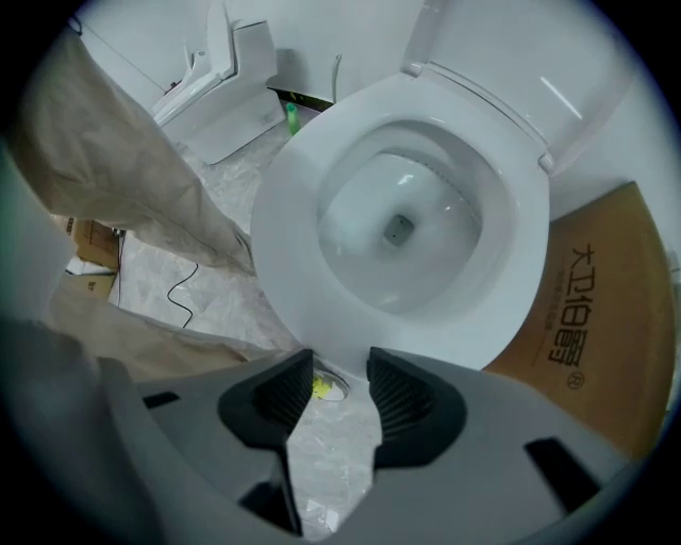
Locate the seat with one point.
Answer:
(303, 246)

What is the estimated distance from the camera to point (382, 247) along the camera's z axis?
42.5 cm

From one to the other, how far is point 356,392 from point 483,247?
0.592 m

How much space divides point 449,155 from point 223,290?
0.830 metres

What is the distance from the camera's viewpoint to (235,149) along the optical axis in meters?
0.713

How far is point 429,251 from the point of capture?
1.121 feet

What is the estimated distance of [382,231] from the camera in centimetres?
43.3

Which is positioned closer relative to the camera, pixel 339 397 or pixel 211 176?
pixel 339 397

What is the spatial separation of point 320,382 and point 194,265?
2.443ft

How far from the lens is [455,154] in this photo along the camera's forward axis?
0.743ft

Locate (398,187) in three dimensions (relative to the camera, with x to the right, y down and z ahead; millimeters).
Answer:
(149, -208, 368)

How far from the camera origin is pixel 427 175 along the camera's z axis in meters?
0.314

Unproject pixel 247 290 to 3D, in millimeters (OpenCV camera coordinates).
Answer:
(-362, 79, 575)

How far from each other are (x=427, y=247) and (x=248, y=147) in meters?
1.059

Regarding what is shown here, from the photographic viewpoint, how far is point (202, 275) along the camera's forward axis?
1.933 ft

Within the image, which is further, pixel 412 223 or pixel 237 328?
pixel 237 328

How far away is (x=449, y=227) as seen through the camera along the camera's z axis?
12.59 inches

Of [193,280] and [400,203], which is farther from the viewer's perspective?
[193,280]
